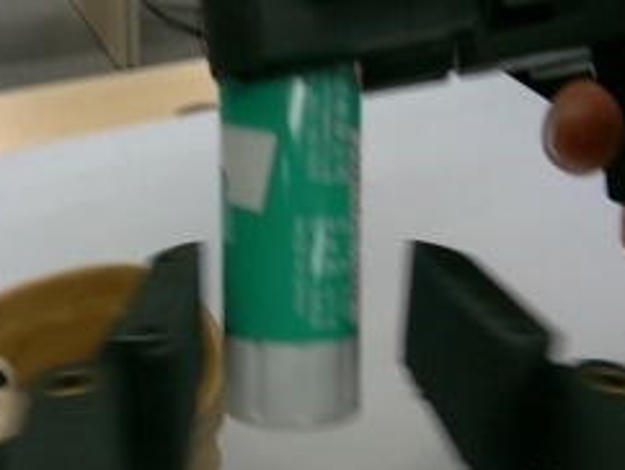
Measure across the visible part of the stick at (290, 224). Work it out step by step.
Actual span ≈ 5.3 cm
Opposite edges: (290, 76), (290, 427)
Span in the image = 427 − 76 = 351 px
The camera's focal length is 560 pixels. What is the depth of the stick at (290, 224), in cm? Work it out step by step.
Distance from the camera = focal length × actual span / span in the image = 560 × 5.3 / 351 = 8.5 cm
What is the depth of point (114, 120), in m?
0.390
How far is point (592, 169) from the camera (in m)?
0.103
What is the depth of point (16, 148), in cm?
35.6
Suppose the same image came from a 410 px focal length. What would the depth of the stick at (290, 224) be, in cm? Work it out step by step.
Distance from the camera = focal length × actual span / span in the image = 410 × 5.3 / 351 = 6.2 cm
